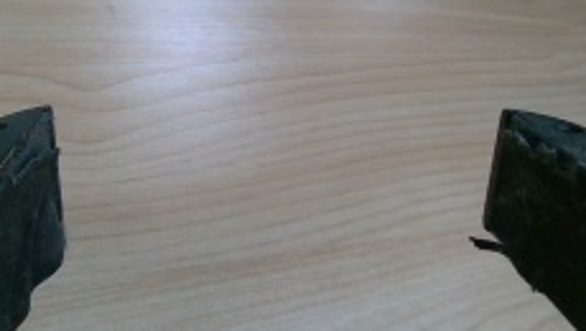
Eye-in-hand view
Pixel (475, 31) to pixel (16, 179), how far?
(A) 0.176 m
(B) 0.251 m
(C) 0.356 m

(B)

which one is more distant pixel (133, 296) or pixel (31, 126)
(A) pixel (133, 296)
(B) pixel (31, 126)

(A)

Is pixel (189, 164) more remote from the camera than pixel (475, 31)?
(A) Yes
(B) No

(B)

